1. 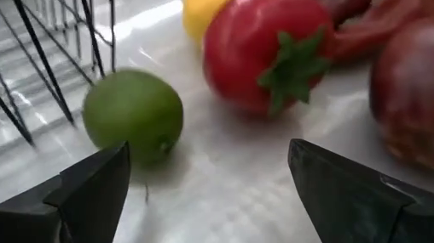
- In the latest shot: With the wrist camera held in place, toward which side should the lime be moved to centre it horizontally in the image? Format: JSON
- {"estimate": "right"}
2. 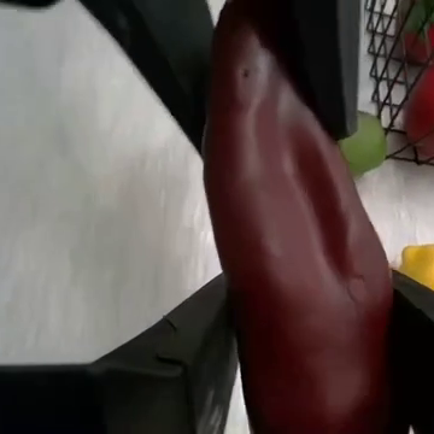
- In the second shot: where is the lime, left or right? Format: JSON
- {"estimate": "right"}
